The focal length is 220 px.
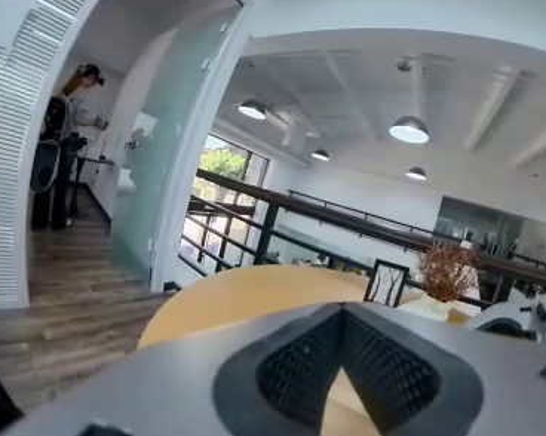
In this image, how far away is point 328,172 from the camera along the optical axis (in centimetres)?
596.1

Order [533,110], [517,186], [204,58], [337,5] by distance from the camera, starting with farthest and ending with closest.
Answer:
[517,186] → [533,110] → [204,58] → [337,5]

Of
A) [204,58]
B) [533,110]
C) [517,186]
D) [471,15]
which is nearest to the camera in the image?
[471,15]

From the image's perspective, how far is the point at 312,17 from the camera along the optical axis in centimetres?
113.8

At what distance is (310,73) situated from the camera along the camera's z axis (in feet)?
11.604

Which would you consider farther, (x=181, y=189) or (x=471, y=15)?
(x=181, y=189)

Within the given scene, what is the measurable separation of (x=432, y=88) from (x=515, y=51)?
2780 millimetres

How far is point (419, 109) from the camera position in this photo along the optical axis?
327.5 cm

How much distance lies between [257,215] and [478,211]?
19.307 feet

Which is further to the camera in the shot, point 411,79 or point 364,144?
point 364,144

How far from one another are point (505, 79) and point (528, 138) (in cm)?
198.7

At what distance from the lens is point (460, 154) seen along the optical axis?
3967mm

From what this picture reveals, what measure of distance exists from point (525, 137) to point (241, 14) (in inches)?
203.84

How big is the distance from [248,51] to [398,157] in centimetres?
464.7

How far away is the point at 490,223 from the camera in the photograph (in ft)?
12.550

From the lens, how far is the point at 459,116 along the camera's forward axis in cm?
290.6

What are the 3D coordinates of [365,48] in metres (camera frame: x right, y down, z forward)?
(0.519, -1.065, 1.080)

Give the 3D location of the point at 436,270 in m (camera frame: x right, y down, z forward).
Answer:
(0.439, 0.158, 0.503)

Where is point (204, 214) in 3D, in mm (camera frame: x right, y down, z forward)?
(-1629, -76, 5435)

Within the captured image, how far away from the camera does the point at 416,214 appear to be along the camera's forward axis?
4.741m

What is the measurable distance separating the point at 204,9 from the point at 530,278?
248.8 cm

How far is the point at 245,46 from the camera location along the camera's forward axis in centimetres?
156.1
